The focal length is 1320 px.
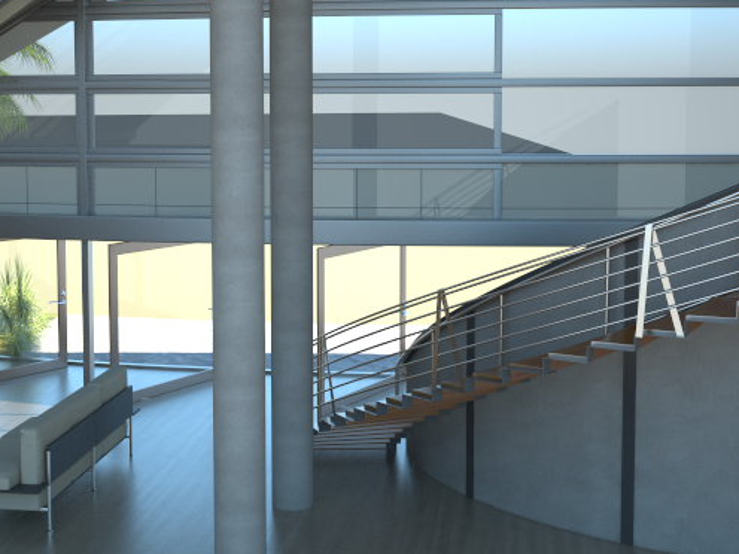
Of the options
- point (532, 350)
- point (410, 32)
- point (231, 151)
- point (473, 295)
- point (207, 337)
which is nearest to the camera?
point (231, 151)

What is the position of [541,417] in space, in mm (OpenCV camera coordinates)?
(1473, 1204, 11532)

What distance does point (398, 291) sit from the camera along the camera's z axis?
17.0 metres

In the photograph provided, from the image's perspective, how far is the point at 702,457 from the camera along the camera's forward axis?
10.7 meters

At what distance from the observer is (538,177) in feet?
50.6

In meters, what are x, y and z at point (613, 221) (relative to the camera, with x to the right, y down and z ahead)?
(2.77, -0.64, 15.21)

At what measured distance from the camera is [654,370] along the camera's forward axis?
10814mm

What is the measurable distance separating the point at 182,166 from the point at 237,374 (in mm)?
6768

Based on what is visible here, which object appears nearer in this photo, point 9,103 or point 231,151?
point 231,151

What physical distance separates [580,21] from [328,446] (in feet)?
18.5

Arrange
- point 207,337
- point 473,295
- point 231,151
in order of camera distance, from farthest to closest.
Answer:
point 473,295, point 207,337, point 231,151

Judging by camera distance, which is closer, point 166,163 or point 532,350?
point 532,350

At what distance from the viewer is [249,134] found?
30.2ft

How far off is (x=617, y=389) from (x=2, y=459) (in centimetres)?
557

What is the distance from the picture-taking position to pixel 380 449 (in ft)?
46.0

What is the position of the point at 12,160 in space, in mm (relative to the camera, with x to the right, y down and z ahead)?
(-4418, -1445, 16109)

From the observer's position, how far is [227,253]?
9.30 meters

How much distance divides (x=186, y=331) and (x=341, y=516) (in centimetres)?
568

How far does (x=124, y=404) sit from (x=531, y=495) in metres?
4.24

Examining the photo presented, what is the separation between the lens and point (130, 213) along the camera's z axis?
15.9 m

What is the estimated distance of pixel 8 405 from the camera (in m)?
15.8

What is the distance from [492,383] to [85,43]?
25.2ft
